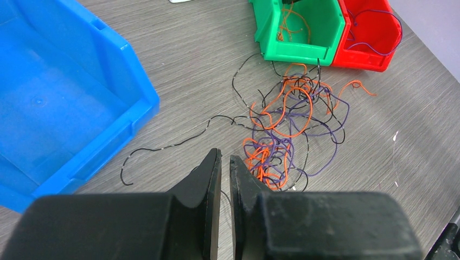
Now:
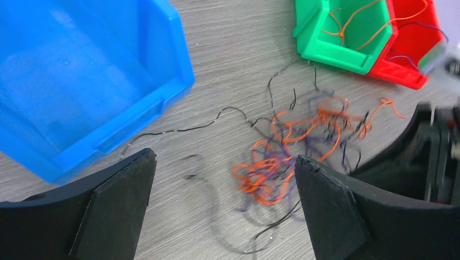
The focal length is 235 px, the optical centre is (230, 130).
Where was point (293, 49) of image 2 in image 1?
[257, 53]
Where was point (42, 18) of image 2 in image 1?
[10, 64]
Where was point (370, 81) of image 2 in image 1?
[336, 71]
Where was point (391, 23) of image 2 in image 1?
[343, 14]
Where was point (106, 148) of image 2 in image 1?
[84, 176]
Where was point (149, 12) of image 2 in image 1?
[103, 45]
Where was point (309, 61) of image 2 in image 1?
[273, 62]
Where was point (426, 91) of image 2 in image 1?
[393, 72]
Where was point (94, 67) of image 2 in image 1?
[66, 101]
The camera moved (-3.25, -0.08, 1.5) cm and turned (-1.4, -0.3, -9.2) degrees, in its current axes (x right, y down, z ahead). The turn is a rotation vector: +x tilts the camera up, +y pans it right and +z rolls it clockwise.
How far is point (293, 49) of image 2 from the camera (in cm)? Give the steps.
Match in image 1: (257, 53)
Lens distortion: small
Corrected for the turn = (257, 53) rotated by (1.4, 0.3, 9.2) degrees = (271, 52)
Disparity in x = 271 - 293 = -22 px
Pixels from centre = 271 - 230 = 41 px
Depth = (focal length × move right - pixels from centre × move ahead) / disparity = (235 × (-3.25) - 41 × 1.5) / (-22) = (-763.75 - 61.5) / (-22) = -825.25 / (-22) = 37.5 cm
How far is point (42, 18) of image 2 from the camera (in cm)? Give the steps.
Match in image 1: (10, 64)
Lens distortion: small
Corrected for the turn = (10, 64) rotated by (1.4, 0.3, 9.2) degrees = (24, 24)
Disparity in x = 24 - 42 = -18 px
Pixels from centre = 24 - 230 = -206 px
Depth = (focal length × move right - pixels from centre × move ahead) / disparity = (235 × (-3.25) - (-206) × 1.5) / (-18) = (-763.75 - (-309)) / (-18) = -454.75 / (-18) = 25.3 cm
